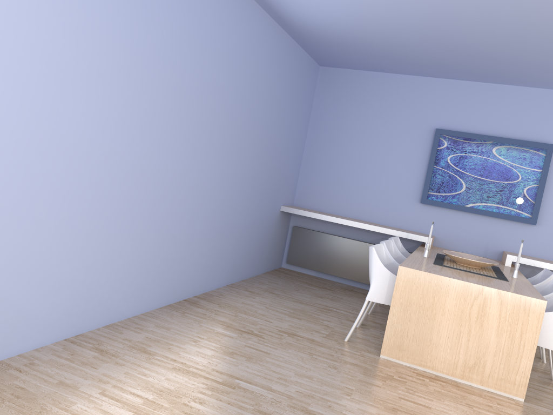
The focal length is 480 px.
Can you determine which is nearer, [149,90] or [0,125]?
[0,125]

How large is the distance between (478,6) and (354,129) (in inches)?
105

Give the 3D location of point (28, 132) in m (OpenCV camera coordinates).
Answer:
(-1.24, -0.38, 2.39)

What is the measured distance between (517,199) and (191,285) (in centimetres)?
371

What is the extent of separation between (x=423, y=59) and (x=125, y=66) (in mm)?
3350

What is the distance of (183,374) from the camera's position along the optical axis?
9.00ft

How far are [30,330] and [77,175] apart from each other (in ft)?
2.95

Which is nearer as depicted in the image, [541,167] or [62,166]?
[62,166]

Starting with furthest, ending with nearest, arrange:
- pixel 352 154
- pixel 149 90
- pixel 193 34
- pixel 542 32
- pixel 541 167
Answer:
pixel 352 154 → pixel 541 167 → pixel 542 32 → pixel 193 34 → pixel 149 90

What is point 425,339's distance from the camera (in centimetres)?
353

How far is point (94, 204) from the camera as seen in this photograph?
2.91m

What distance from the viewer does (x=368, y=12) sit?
13.2ft

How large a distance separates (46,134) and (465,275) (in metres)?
3.07

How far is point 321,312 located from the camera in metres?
4.58

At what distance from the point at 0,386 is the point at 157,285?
5.05ft

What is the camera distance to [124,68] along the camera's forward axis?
2.92 metres

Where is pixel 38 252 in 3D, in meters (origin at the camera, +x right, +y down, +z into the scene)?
(-1.29, 0.24, 2.60)

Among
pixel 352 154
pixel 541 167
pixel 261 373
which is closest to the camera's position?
pixel 261 373

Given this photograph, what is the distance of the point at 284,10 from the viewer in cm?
437

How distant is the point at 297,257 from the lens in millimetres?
6272

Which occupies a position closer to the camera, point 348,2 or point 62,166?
point 62,166

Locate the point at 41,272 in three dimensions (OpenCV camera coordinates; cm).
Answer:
(-130, 36, 264)

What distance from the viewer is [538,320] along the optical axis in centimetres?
327
